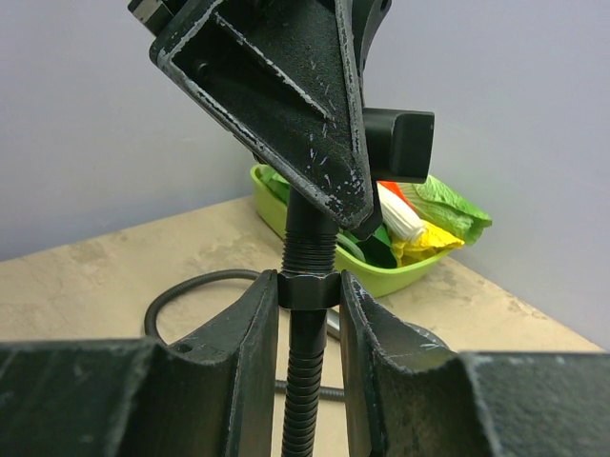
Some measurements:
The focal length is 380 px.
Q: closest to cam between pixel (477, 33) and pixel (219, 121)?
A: pixel (219, 121)
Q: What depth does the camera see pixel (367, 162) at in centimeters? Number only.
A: 12
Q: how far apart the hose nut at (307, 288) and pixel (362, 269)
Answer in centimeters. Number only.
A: 40
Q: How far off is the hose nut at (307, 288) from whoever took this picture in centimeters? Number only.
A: 13
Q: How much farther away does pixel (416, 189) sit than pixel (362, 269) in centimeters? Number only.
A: 14
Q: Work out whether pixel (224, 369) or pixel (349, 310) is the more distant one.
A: pixel (349, 310)
